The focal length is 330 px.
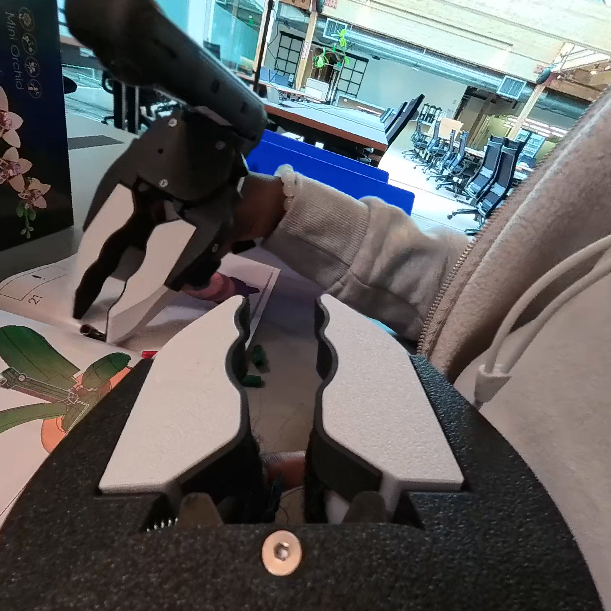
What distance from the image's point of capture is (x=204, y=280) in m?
0.227

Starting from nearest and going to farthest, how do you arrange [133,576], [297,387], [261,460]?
[133,576]
[261,460]
[297,387]

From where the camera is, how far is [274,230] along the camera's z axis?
278mm

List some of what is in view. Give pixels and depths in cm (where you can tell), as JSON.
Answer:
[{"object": "black pin", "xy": [90, 330], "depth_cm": 20.8}, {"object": "blue bin", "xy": [336, 178]}]

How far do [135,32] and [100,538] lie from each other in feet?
0.555

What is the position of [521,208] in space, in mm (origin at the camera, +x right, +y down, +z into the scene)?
(126, -57, 210)

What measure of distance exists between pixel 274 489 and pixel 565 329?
0.539 ft

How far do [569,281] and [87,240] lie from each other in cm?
28.6

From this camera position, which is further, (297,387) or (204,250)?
(297,387)

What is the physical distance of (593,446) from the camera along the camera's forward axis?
5.37 inches

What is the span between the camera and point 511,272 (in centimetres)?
20.8

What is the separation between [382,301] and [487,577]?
0.868 feet

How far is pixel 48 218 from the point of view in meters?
0.293

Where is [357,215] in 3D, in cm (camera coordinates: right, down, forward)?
(4.1, -7.4, 28.2)

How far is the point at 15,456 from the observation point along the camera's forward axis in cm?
13.9

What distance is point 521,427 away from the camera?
165mm

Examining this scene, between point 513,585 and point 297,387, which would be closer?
point 513,585

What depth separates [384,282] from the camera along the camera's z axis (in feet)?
0.962
